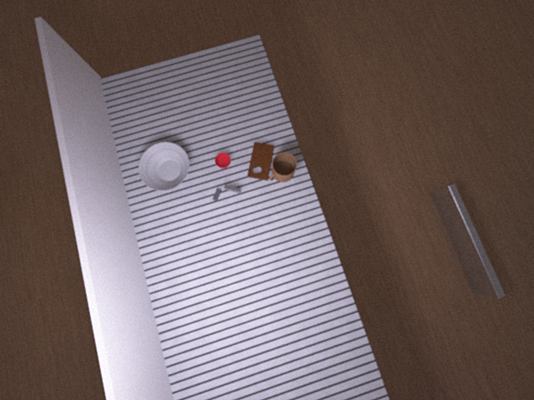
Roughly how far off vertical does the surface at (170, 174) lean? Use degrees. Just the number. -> 90
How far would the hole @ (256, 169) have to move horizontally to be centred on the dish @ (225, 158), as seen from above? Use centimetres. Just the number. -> 14.4
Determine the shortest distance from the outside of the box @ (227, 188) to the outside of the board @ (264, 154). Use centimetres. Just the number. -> 6.1
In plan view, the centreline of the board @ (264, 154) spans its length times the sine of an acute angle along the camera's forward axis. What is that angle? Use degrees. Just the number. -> 79
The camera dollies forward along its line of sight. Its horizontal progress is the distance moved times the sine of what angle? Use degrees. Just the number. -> 10
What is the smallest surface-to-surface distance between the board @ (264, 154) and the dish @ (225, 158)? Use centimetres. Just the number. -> 7.8
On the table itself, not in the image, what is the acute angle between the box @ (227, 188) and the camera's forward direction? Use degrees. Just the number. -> 74
